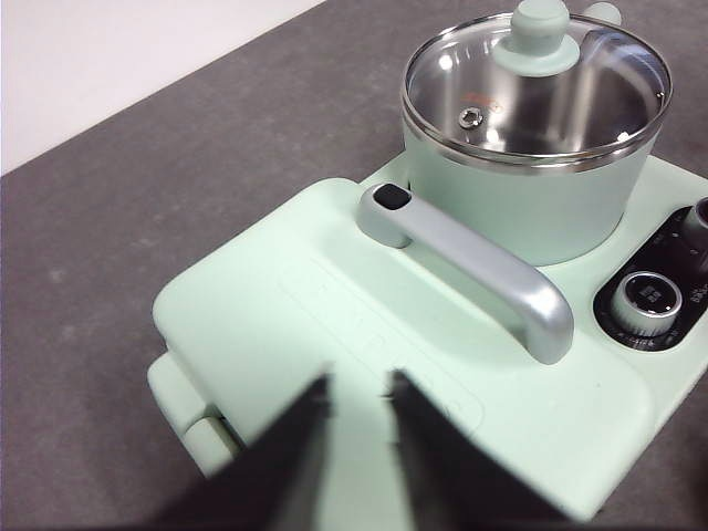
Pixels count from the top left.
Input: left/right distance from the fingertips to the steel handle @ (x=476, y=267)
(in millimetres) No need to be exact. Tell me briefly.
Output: That's 57 mm to the right.
